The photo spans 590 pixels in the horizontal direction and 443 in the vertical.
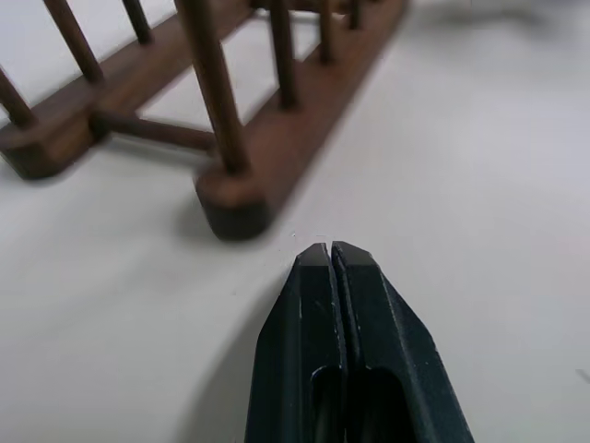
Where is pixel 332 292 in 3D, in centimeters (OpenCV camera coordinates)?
(0.8, 1.4, 7.4)

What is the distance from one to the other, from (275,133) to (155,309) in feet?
0.215

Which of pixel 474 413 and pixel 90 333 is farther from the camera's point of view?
pixel 90 333

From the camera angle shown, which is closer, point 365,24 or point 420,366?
point 420,366

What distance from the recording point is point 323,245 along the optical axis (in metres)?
0.098

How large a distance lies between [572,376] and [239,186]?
9.4 cm

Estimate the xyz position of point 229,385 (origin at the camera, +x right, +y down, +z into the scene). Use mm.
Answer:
(-16, 38, 86)

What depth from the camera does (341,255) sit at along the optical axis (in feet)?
0.290

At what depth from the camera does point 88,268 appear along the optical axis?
11.2 centimetres

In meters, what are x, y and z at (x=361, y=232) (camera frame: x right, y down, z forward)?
(0.021, 0.003, 0.114)

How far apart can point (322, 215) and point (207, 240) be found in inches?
1.48

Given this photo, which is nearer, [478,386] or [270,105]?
[478,386]

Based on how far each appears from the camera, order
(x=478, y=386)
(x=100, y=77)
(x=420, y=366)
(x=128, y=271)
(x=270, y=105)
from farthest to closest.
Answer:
1. (x=100, y=77)
2. (x=270, y=105)
3. (x=128, y=271)
4. (x=478, y=386)
5. (x=420, y=366)

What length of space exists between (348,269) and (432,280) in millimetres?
33

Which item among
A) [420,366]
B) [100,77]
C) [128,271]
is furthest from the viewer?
[100,77]

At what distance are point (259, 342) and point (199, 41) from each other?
6.4 cm

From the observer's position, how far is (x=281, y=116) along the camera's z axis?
12.6 centimetres

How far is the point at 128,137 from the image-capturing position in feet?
0.524

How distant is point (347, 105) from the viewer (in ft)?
0.506

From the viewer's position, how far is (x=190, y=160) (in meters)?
0.145

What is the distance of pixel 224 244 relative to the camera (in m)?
0.115

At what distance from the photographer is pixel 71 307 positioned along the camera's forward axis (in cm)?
10.3

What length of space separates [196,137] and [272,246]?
52 mm
